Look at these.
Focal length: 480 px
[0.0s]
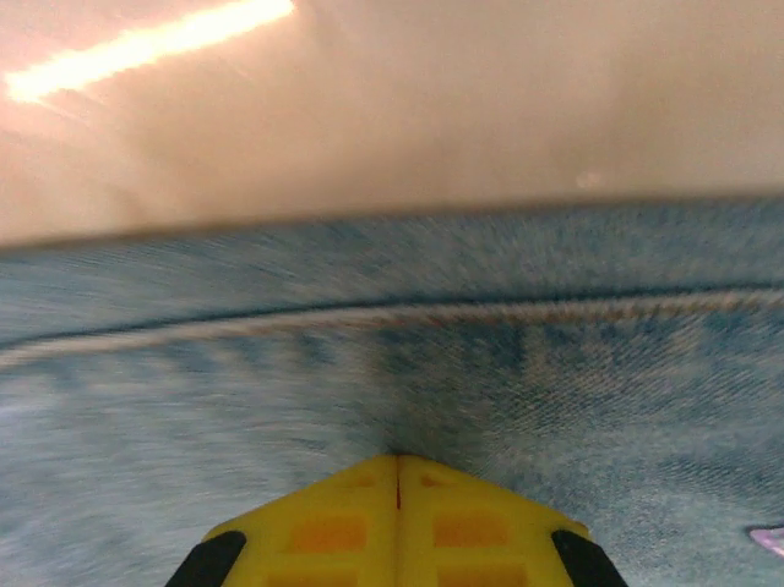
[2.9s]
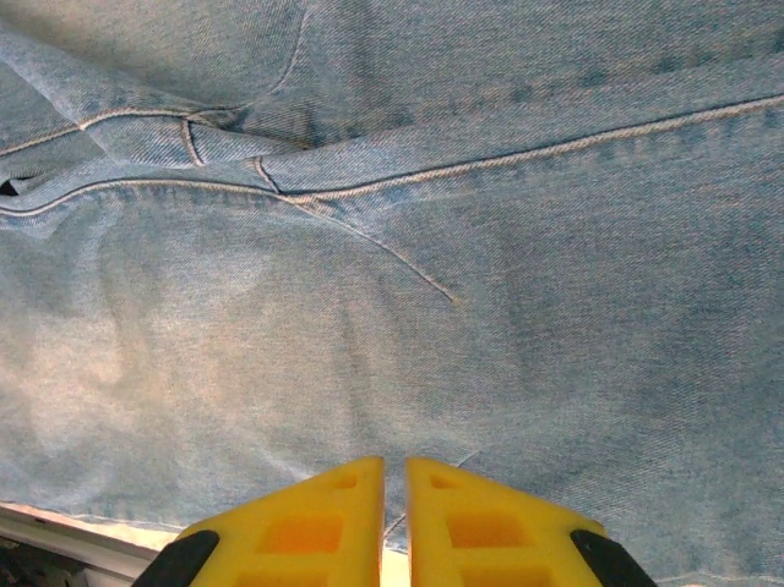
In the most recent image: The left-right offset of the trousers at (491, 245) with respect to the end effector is four centimetres right.
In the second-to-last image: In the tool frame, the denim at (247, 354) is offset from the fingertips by three centimetres left, three centimetres up and zero centimetres forward.
